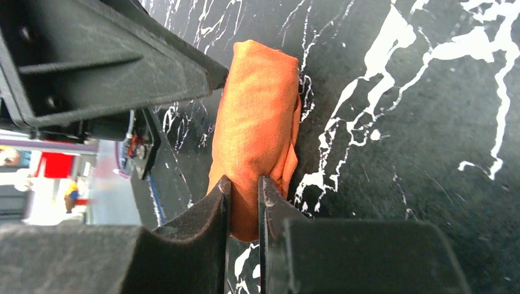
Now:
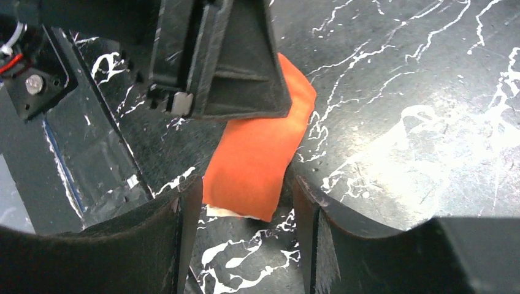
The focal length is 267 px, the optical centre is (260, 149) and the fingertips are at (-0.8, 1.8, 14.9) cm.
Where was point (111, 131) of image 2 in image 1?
[176, 168]
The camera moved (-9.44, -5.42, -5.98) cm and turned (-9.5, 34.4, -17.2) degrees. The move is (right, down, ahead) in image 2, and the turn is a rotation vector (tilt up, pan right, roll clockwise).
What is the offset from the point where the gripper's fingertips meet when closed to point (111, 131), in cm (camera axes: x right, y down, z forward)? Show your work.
Same point in image 1: (176, 168)
Lens distortion: small
With the camera's turn undone = (176, 168) rotated by (9.5, -34.4, 17.2) degrees = (-75, 46)
Shift in x = -75 - 111 = -186 px
Pixels from centre = -75 - 260 = -335 px
Depth = (focal length * move right - pixels from centre * move ahead) / shift = (267 * (-9.44) - (-335) * (-5.98)) / (-186) = (-2520.48 - 2003.3) / (-186) = -4523.78 / (-186) = 24.3 cm
Right of the camera = (x - centre x) * depth / focal length = (111 - 260) * 24.3 / 267 = -13.6 cm
Down from the camera = (y - centre y) * depth / focal length = (131 - 149) * 24.3 / 267 = -1.6 cm
From the fingertips = (right, down, depth) - fingertips = (-13.6, -1.6, 24.3) - (-0.8, 1.8, 14.9) = (-12.8, -3.4, 9.4) cm
Would the fingertips close on that exact spot? no
